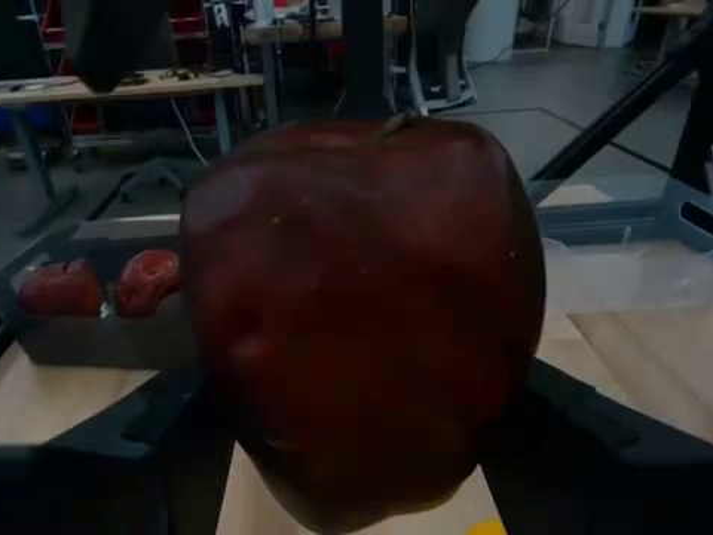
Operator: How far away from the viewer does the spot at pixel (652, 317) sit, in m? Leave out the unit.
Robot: 0.454
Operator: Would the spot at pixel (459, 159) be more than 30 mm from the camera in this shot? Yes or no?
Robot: Yes.
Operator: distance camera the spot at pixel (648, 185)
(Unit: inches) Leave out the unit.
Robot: 22.3
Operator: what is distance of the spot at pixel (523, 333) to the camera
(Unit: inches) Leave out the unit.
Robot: 2.9
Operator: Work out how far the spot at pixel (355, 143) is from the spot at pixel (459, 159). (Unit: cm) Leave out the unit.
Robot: 1.5
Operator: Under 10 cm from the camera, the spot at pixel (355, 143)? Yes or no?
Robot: Yes.
